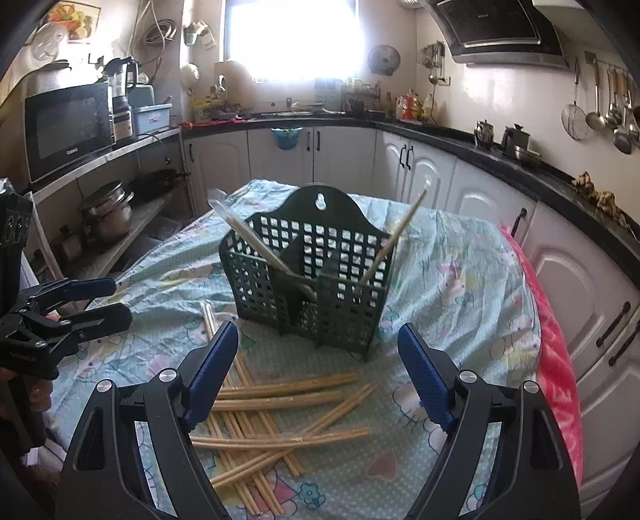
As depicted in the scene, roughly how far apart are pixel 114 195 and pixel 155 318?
0.738 metres

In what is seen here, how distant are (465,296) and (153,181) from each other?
1.541 m

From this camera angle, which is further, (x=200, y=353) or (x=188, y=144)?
(x=188, y=144)

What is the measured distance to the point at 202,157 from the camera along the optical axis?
4.422 ft

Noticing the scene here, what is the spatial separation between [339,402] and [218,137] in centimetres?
155.1

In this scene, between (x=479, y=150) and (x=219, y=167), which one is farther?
(x=219, y=167)

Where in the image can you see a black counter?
(541,171)

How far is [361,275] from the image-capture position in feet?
0.941

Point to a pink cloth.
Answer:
(556, 360)

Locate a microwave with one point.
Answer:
(67, 128)

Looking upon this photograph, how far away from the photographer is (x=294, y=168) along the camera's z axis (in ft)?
4.894

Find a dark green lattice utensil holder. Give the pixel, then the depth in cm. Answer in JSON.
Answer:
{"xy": [312, 280], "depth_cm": 22.5}

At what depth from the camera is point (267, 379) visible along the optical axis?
0.239 m

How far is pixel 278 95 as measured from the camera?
1635 millimetres

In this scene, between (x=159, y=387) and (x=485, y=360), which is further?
(x=485, y=360)

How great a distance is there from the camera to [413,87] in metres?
1.601

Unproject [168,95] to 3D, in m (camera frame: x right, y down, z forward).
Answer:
(-1.079, -1.209, 1.216)

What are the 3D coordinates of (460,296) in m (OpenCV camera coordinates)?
(0.223, 0.053, 0.337)

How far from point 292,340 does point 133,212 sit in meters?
1.175

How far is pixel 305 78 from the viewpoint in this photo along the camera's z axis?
1.591m

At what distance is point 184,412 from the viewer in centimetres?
6.0

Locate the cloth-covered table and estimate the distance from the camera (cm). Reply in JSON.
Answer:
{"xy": [459, 280], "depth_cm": 36.8}
